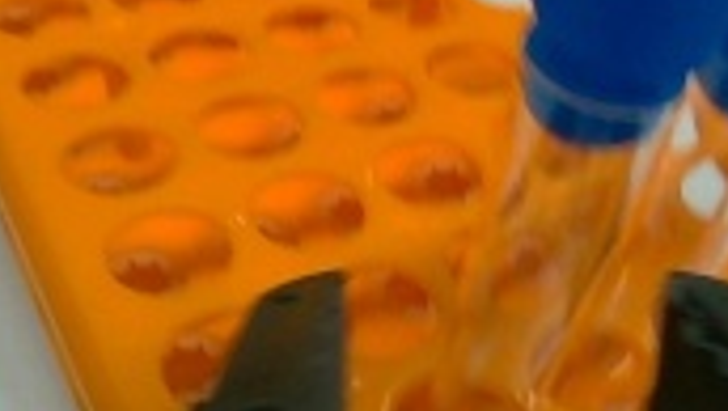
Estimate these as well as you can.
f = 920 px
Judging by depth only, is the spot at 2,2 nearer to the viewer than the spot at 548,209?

no

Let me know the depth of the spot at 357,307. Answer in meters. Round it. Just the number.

0.14

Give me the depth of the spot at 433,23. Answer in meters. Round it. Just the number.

0.20

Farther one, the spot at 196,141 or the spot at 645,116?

spot at 196,141

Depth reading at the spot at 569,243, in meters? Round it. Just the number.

0.09

